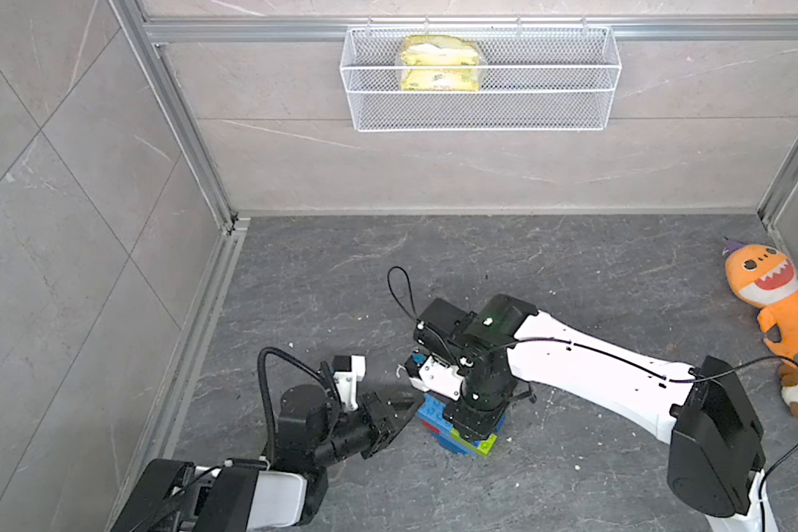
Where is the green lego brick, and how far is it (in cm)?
(484, 447), 83.3 cm
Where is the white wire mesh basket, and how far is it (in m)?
(393, 79), 0.907 m
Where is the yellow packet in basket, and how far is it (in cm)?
(417, 50), 88.2 cm
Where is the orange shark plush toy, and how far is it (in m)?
(764, 276), 1.019 m
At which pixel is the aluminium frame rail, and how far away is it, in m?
(150, 23), 0.930 m
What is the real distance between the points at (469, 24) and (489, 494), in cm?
73.0
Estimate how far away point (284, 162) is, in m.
1.17
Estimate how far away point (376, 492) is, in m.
0.86
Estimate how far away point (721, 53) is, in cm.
98.8
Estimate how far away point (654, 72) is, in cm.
101.2
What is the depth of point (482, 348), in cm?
61.0
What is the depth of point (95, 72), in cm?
85.1
